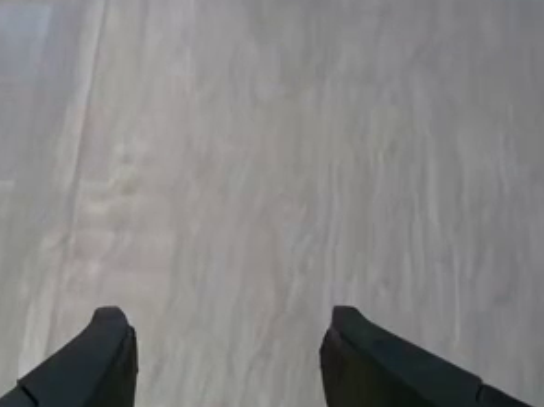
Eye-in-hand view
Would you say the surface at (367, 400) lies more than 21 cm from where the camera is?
No.

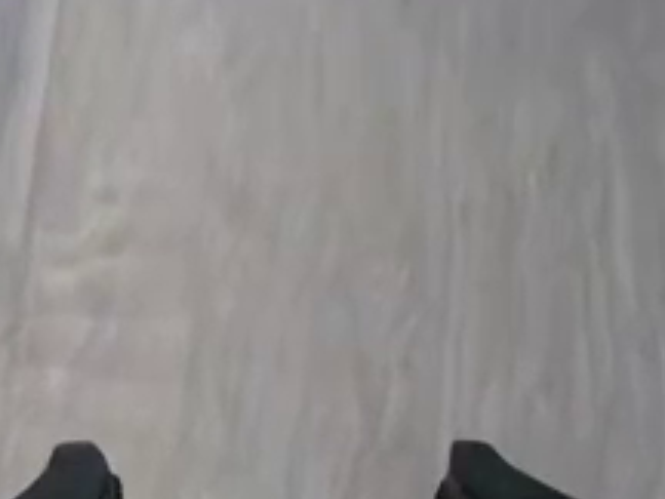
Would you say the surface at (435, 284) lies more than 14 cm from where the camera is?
Yes.

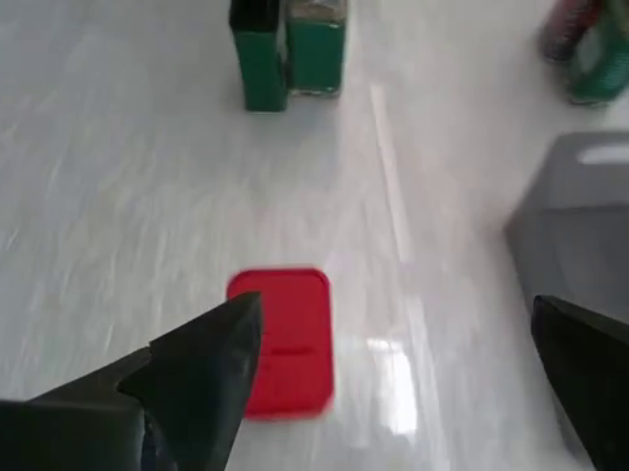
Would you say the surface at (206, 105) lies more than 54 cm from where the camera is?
No.

